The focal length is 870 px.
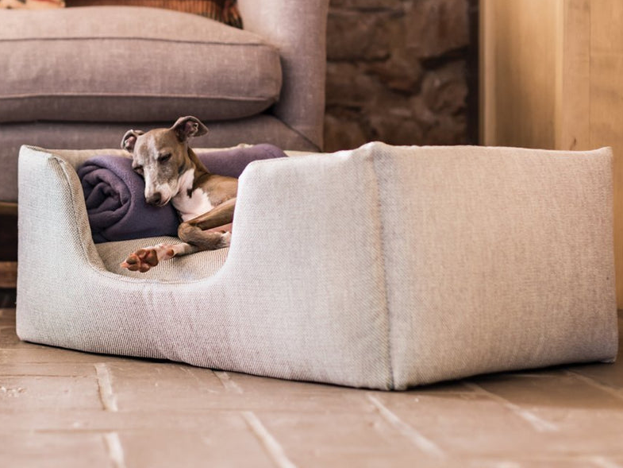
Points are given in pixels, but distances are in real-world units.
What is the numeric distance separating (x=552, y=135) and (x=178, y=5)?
3.98ft

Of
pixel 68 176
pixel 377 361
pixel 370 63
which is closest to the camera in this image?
pixel 377 361

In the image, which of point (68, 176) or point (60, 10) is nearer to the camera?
point (68, 176)

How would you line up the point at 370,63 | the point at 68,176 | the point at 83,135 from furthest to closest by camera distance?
the point at 370,63 → the point at 83,135 → the point at 68,176

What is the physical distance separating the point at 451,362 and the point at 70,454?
1.93 ft

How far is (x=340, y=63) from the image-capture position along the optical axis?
3.08 metres

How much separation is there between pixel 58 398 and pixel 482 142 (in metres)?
2.05

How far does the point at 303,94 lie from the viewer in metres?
2.25

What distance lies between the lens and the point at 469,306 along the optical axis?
1299 mm

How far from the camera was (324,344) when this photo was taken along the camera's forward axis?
129 centimetres

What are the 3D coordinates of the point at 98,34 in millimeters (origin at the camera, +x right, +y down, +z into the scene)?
(-514, -479, 2072)

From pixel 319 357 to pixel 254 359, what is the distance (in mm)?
128

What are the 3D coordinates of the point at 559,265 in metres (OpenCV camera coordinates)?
(0.40, 0.05, 1.41)

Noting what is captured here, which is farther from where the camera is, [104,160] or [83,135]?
[83,135]

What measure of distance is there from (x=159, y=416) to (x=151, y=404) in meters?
0.07

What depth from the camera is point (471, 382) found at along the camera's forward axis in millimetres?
1365

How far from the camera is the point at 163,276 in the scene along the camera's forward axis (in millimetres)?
1576

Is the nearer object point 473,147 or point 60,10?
point 473,147

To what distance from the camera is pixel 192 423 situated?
1086 mm

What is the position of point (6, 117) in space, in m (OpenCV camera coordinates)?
(-0.73, -0.28, 2.05)

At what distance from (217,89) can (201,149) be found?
190mm

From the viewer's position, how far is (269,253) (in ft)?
4.38

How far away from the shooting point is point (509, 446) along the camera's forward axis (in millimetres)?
991
